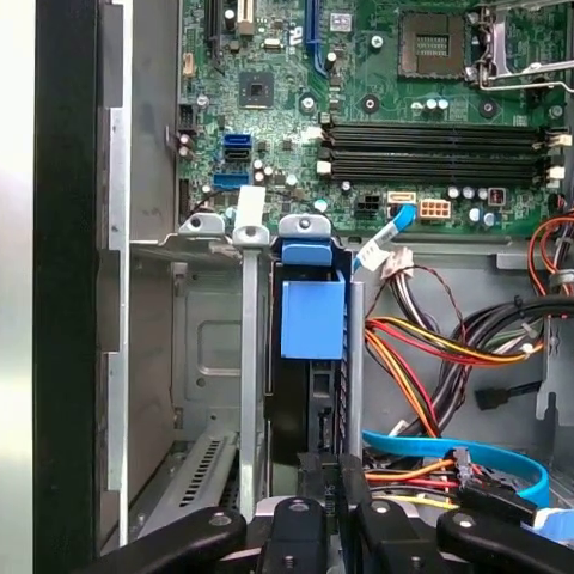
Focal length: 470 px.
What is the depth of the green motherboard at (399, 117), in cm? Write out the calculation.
Real size ≈ 24.0 cm
Edges: (179, 117), (563, 117)
Apparent size = 563 - 179 = 384 px
Distance = focal length · real size / apparent size = 470 · 24.0 / 384 = 29.4 cm
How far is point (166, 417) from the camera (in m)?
0.287
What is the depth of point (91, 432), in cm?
14.3
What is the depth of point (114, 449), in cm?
14.8
